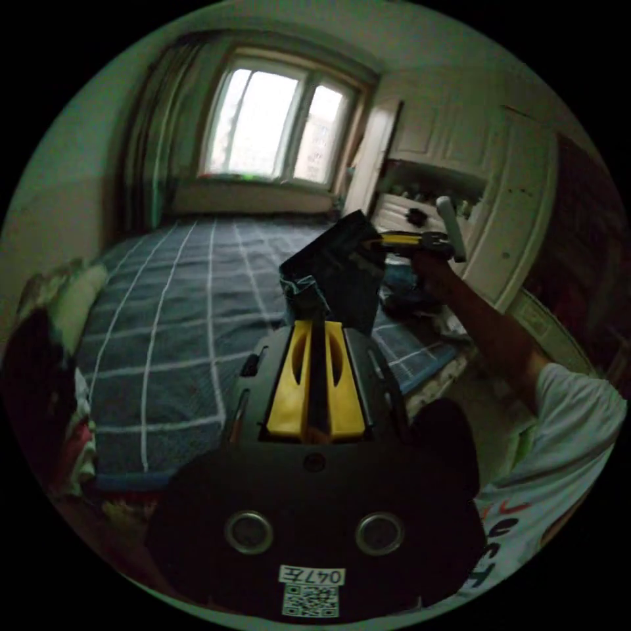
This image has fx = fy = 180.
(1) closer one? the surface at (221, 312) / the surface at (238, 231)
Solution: the surface at (221, 312)
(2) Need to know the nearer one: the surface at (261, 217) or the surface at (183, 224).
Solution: the surface at (183, 224)
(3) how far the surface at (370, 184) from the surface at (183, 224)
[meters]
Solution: 2.28 m
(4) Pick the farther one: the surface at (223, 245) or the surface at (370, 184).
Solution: the surface at (370, 184)
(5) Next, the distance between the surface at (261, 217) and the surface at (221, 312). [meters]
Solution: 2.06 m
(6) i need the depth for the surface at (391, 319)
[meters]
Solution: 1.03 m
